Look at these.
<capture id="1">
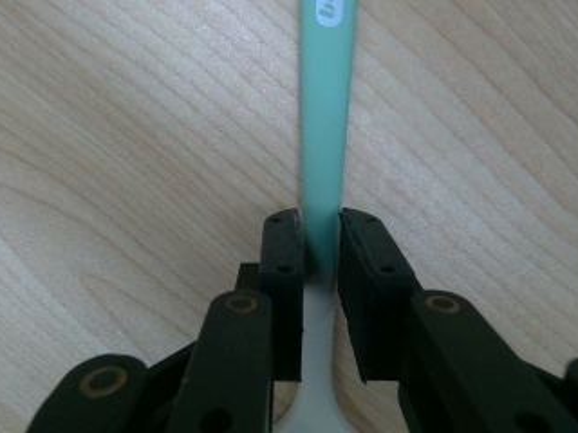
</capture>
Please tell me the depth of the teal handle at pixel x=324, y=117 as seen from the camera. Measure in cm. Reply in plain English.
The camera sees the teal handle at pixel x=324, y=117 at a depth of 8.6 cm.
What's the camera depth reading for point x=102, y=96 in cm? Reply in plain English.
The camera sees point x=102, y=96 at a depth of 10.6 cm.
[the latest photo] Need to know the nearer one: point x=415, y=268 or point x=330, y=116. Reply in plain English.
Comparing point x=415, y=268 with point x=330, y=116, the nearer to the camera is point x=330, y=116.
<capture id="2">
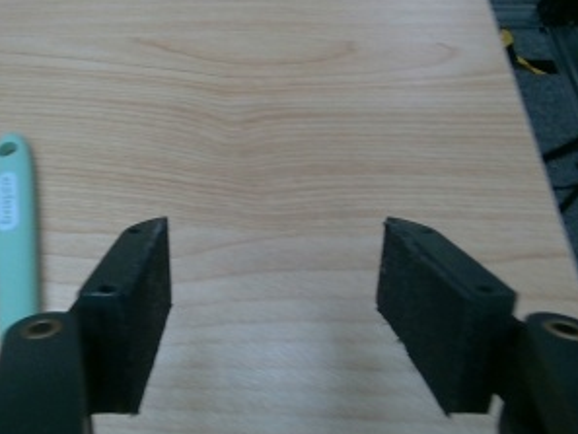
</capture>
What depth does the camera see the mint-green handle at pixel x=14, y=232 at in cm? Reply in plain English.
The distance from the camera to the mint-green handle at pixel x=14, y=232 is 13.1 cm.
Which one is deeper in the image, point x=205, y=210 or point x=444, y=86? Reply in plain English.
Depth comparison of point x=444, y=86 and point x=205, y=210: the farther is point x=444, y=86.
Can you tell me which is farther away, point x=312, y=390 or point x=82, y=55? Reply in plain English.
Comparing point x=82, y=55 and point x=312, y=390, the more distant object is point x=82, y=55.
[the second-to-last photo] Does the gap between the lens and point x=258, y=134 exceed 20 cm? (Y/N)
N
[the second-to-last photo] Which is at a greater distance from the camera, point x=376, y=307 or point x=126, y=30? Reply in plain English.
Seen from the camera, of point x=376, y=307 and point x=126, y=30 the further one is point x=126, y=30.
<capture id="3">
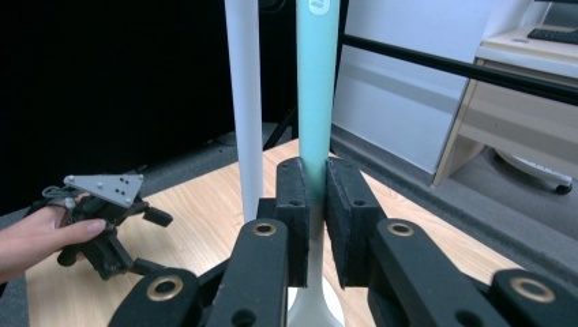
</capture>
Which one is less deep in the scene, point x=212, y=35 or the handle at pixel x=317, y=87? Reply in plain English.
Between the handle at pixel x=317, y=87 and point x=212, y=35, the nearer to the camera turns out to be the handle at pixel x=317, y=87.
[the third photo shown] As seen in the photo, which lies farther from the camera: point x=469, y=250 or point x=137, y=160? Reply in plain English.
Of point x=469, y=250 and point x=137, y=160, the camera is farther from point x=137, y=160.
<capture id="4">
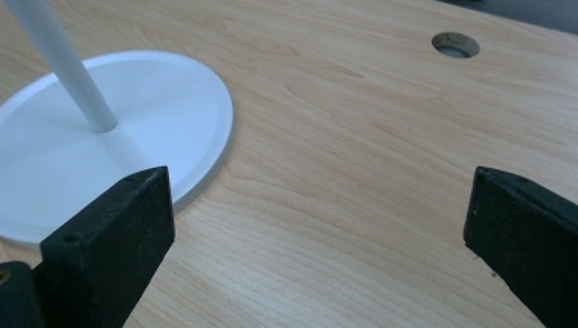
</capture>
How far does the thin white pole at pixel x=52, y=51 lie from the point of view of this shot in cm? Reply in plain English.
In camera coordinates, the thin white pole at pixel x=52, y=51 has a depth of 20.8 cm.
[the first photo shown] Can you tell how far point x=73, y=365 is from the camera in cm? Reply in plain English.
The distance between the lens and point x=73, y=365 is 11.6 cm.
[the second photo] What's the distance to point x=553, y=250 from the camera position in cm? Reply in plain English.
The z-distance from the camera to point x=553, y=250 is 14.3 cm.
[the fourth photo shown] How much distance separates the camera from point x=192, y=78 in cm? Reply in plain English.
The distance between the lens and point x=192, y=78 is 30.6 cm.
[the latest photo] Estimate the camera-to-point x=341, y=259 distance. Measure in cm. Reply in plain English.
The estimated depth of point x=341, y=259 from the camera is 21.1 cm.
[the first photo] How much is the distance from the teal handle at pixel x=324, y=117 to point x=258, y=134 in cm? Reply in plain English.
A straight line from the teal handle at pixel x=324, y=117 to point x=258, y=134 would be 2.8 cm long.
